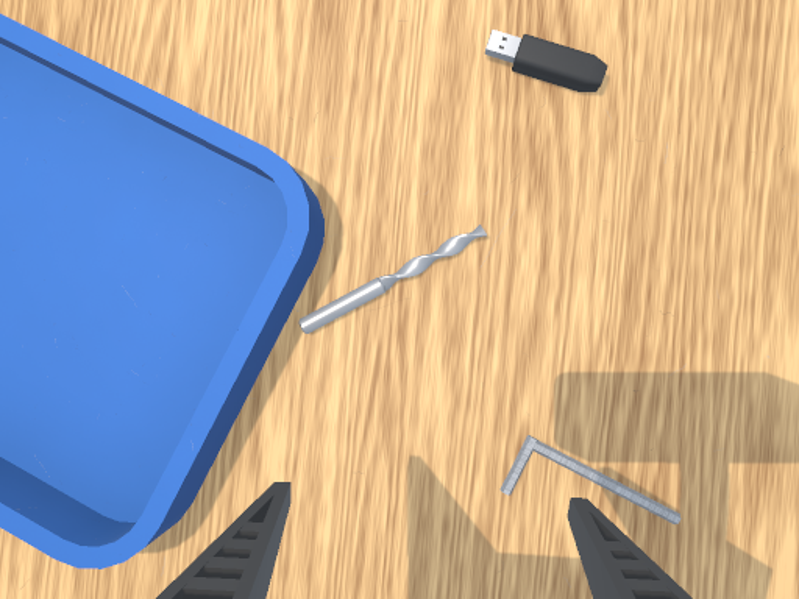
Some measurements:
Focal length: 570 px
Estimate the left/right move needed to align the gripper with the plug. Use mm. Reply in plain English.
The side-to-side move that centers the gripper on the plug is 47 mm right.
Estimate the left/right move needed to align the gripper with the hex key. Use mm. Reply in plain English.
The side-to-side move that centers the gripper on the hex key is 63 mm right.
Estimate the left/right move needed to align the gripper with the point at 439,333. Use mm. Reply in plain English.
The side-to-side move that centers the gripper on the point at 439,333 is 7 mm right.
